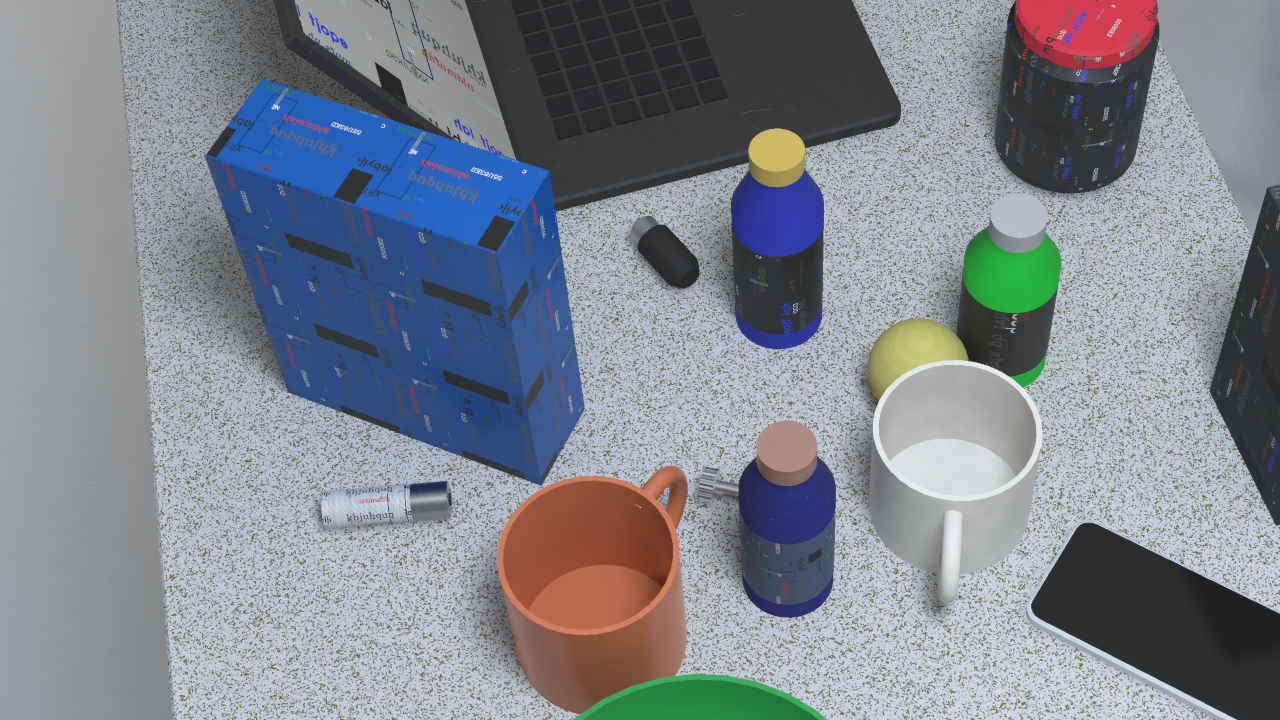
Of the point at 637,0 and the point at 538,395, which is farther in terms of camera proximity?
the point at 637,0

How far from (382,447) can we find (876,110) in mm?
375

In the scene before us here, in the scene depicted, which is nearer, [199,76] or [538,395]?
[538,395]

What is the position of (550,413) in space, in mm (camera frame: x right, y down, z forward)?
(-49, 29, 1163)

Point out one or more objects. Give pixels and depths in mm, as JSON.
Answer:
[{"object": "plug", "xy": [665, 252], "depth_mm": 1252}, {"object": "mug", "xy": [954, 454], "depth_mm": 1181}]

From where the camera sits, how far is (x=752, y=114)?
1.32 meters

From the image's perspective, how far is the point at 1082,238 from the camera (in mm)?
1267

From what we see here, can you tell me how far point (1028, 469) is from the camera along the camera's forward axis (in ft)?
3.57

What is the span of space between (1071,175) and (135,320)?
116.1 centimetres

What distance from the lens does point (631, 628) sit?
1038mm

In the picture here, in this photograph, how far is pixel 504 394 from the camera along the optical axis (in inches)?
44.23

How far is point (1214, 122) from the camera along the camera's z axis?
2.20 m

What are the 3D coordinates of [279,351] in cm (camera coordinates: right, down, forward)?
(-20.4, -0.5, 119.9)

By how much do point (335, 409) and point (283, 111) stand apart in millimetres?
216

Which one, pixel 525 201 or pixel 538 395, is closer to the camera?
pixel 525 201

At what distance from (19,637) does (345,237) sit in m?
1.01

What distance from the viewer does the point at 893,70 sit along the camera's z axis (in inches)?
53.27

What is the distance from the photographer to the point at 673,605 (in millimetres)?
1063
